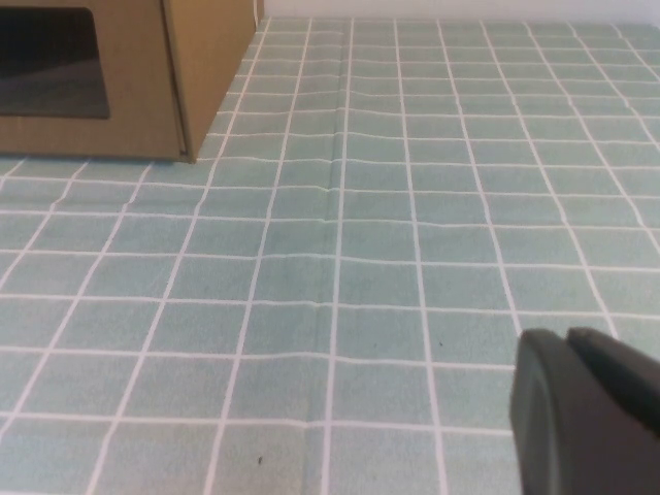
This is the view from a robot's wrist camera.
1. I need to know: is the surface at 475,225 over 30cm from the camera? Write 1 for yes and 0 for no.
1
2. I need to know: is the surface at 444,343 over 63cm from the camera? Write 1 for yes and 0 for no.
0
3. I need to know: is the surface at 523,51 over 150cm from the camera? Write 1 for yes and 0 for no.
0
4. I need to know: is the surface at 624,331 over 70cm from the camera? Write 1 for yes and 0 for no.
0
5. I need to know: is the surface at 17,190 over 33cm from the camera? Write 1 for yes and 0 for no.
1
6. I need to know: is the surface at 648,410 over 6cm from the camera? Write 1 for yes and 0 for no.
1
